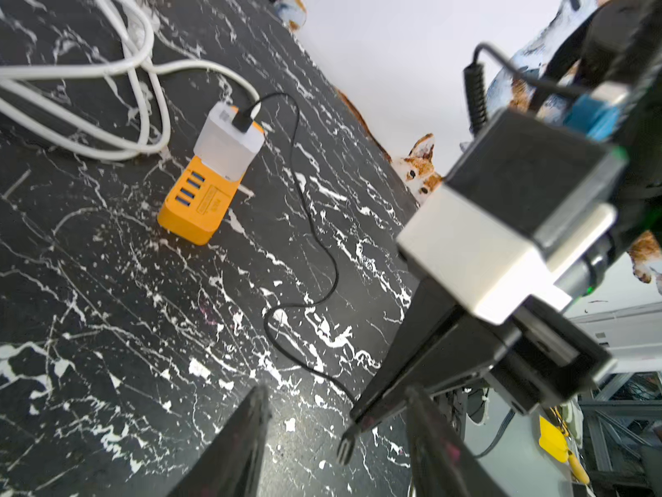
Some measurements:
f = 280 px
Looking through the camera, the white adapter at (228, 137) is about 25 cm away.
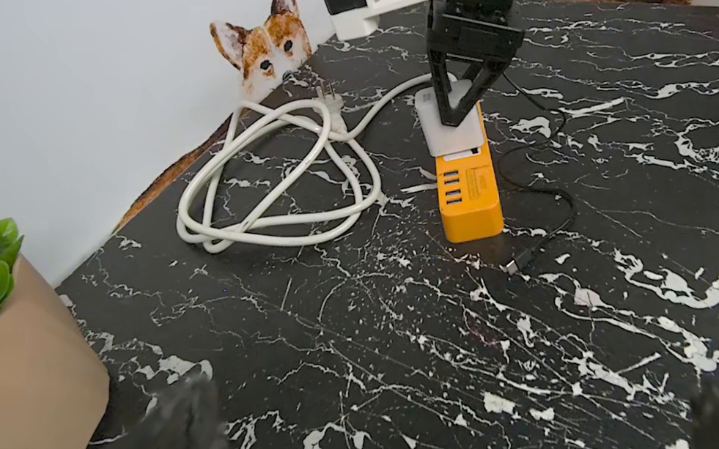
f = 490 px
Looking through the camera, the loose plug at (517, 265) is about 37 cm away.
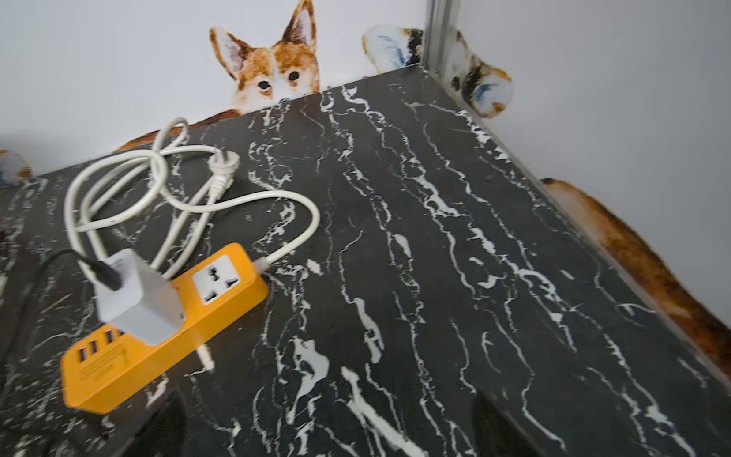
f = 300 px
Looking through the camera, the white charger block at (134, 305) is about 18 cm away.
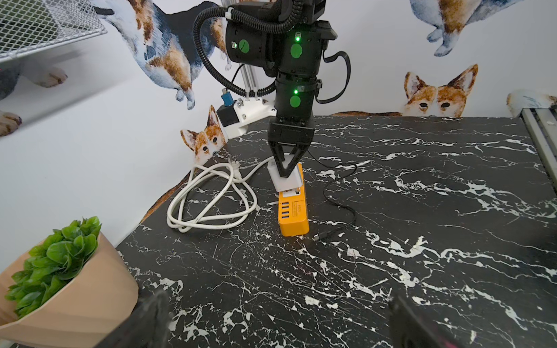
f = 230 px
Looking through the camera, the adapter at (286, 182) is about 40 cm away.
